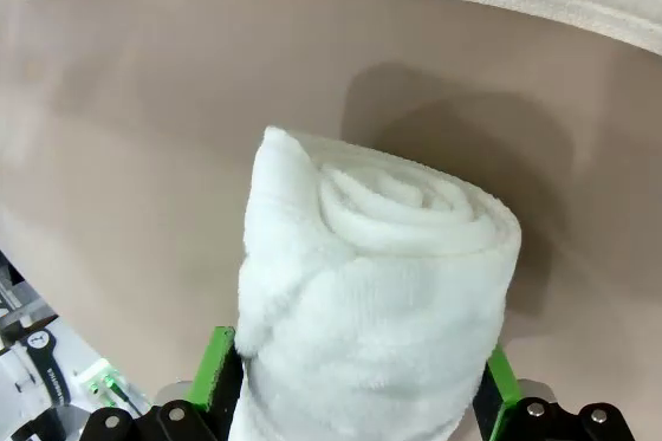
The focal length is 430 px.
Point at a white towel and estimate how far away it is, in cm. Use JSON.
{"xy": [380, 265], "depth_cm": 9.8}
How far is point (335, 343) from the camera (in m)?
0.10
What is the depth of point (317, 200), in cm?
10.8
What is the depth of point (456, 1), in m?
0.13
